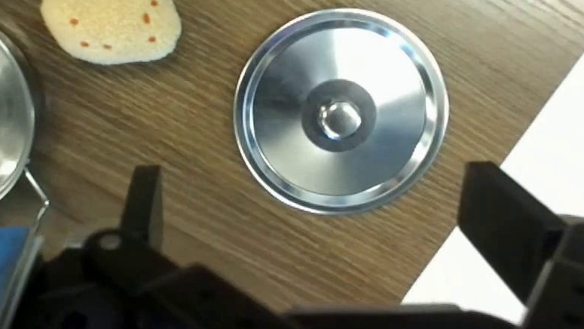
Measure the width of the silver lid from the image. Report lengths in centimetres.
10.2

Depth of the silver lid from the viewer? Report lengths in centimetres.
27.1

